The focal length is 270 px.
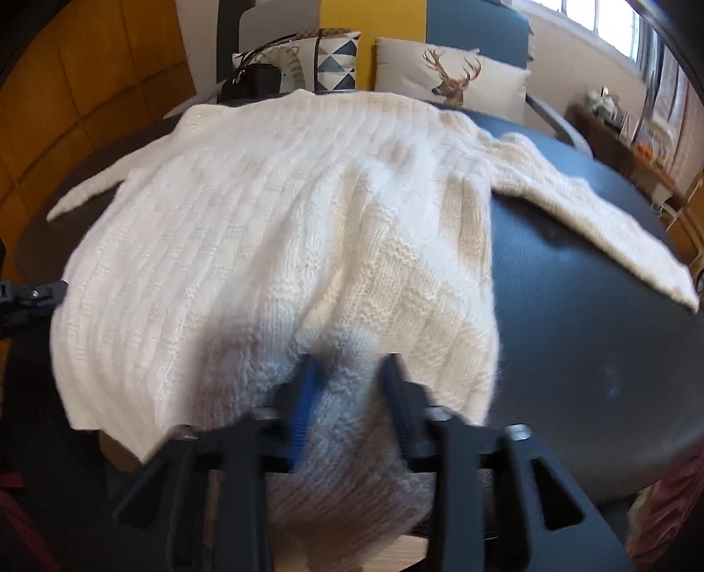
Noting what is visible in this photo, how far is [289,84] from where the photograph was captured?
0.71m

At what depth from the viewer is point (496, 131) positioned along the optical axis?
31.8cm

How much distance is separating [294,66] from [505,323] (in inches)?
38.79

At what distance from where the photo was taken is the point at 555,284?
16.1 centimetres

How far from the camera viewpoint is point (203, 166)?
9.34 inches

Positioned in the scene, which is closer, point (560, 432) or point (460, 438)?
point (460, 438)

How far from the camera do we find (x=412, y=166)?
0.20 meters

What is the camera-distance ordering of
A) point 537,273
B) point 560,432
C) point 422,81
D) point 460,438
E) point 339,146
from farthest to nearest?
point 422,81 → point 339,146 → point 537,273 → point 560,432 → point 460,438

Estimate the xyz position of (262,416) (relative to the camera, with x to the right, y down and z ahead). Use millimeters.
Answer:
(-25, 37, 74)

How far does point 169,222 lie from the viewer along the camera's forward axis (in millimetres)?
190

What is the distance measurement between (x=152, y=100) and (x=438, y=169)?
155.0 centimetres

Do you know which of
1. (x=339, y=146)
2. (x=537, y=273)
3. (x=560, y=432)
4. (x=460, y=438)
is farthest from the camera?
(x=339, y=146)

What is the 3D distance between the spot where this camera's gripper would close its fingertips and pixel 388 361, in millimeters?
29

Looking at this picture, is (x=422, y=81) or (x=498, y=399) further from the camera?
(x=422, y=81)

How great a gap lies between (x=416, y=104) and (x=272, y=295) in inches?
13.55

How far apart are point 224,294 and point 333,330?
0.07m

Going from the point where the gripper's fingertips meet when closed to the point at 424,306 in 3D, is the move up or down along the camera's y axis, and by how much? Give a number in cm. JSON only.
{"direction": "up", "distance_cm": 3.1}

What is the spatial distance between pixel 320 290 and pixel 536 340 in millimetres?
136

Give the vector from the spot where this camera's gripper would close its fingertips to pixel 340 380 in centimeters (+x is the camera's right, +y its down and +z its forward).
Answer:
(-0.3, 0.0, -1.7)

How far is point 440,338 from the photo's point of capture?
117 mm

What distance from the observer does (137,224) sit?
194 mm

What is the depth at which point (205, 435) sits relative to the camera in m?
0.07

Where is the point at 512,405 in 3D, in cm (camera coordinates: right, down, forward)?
(9.1, 6.0, 11.9)

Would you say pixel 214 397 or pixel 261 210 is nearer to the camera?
pixel 214 397

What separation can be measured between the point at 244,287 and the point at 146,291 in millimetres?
81

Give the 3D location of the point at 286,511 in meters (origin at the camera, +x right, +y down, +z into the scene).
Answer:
(-0.026, 0.095, 0.089)

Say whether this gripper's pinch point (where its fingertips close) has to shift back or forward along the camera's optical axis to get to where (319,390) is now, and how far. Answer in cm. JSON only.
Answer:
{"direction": "back", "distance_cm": 2.0}
